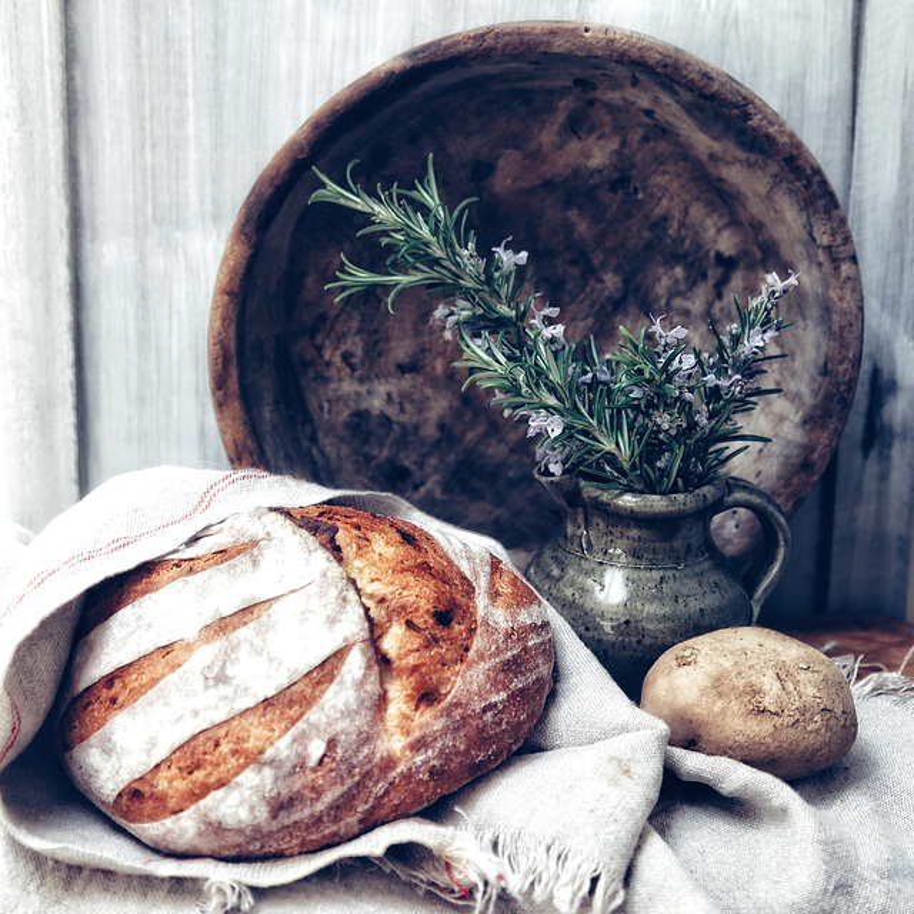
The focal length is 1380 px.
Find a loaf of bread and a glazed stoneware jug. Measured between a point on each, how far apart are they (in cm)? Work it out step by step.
Loaf of bread: pixel (297, 681), depth ≈ 58.1 cm
Glazed stoneware jug: pixel (653, 570), depth ≈ 68.0 cm
Difference in the image plane ≈ 16.9 cm
Depth difference = 68.0 - 58.1 = 9.9 cm
Distance = √(difference in the image plane² + depth difference²) = √(16.9² + 9.9²) = 19.6 cm
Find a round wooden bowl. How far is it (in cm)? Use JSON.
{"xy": [593, 240], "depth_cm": 83.3}
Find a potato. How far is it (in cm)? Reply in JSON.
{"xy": [753, 701], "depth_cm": 62.0}
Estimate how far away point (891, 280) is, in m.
0.844
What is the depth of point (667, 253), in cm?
82.6
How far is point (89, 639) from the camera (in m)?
0.618
